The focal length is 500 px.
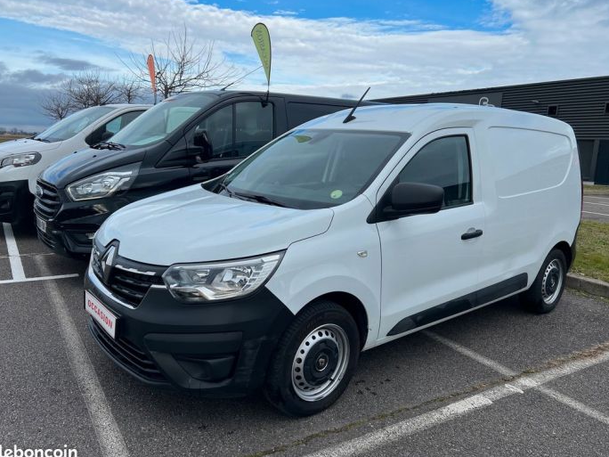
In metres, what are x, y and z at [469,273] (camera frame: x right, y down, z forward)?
(1.24, 0.34, 3.79)

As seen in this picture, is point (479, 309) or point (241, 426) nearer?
point (241, 426)

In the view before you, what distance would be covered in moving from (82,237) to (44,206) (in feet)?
2.44

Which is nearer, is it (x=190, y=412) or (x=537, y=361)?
(x=190, y=412)

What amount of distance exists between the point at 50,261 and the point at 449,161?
482cm

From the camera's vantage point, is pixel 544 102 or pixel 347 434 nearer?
pixel 347 434

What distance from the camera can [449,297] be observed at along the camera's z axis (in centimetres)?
365

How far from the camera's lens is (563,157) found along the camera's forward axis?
478 centimetres

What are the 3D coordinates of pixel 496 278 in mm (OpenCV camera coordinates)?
(1551, 403, 4061)

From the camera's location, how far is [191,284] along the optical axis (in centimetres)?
259

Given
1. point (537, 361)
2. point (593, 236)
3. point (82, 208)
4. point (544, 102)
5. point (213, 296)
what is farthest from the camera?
point (544, 102)

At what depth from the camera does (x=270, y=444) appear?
271 cm

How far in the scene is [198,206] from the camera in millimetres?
3339

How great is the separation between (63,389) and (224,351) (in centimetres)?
131

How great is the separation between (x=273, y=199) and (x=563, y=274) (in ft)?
10.7

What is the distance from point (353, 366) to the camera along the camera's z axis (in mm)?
3117

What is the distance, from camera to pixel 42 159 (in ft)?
23.2

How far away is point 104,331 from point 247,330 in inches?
40.0

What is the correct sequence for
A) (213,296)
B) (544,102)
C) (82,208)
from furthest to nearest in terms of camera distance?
1. (544,102)
2. (82,208)
3. (213,296)

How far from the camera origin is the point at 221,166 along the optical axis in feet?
18.4

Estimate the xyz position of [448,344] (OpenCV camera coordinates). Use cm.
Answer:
(118, 95, 414)

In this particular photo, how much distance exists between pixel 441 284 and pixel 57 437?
8.40ft

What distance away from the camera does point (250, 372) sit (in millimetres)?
2672
